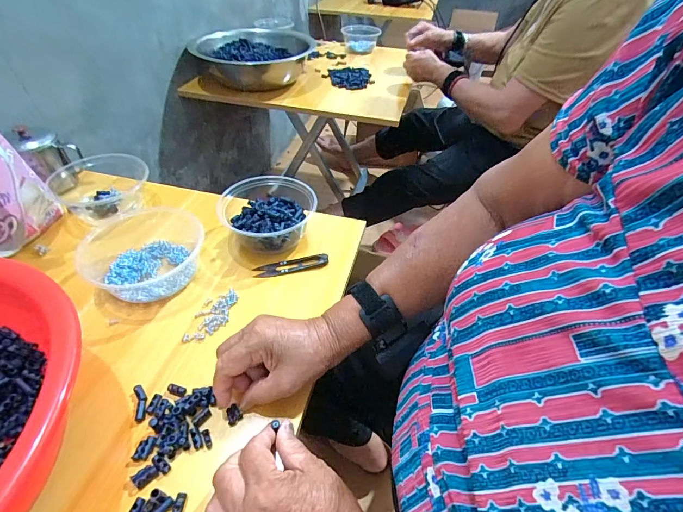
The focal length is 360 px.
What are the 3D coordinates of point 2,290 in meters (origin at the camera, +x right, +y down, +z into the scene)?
(-0.313, 0.032, 0.329)

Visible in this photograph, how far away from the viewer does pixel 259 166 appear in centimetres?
140.2

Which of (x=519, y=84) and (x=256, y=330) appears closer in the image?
(x=256, y=330)

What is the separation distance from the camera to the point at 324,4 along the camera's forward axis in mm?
1540

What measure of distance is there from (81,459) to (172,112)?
2.739 feet

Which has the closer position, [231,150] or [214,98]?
[214,98]

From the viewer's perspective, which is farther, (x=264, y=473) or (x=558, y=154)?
(x=264, y=473)

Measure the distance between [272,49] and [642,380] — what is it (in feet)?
3.69

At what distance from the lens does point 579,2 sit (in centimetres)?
66.9

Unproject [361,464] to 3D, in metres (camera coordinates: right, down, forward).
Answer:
(0.040, 0.425, 0.725)

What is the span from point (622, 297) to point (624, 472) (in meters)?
0.07

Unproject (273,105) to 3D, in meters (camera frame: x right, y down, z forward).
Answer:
(-0.171, -0.377, 0.890)

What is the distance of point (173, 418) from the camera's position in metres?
0.34

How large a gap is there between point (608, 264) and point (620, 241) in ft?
0.04

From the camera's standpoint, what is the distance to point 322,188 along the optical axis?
1.47 m

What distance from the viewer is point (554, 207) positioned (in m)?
0.27

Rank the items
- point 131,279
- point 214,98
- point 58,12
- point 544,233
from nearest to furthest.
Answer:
point 544,233 → point 131,279 → point 58,12 → point 214,98

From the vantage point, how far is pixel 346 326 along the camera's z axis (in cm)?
34.8

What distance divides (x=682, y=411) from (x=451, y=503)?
148 mm

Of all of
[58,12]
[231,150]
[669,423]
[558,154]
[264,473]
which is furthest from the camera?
[231,150]

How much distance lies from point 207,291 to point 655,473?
435mm

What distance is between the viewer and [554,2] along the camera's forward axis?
0.75m

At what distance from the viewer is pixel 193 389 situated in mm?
363
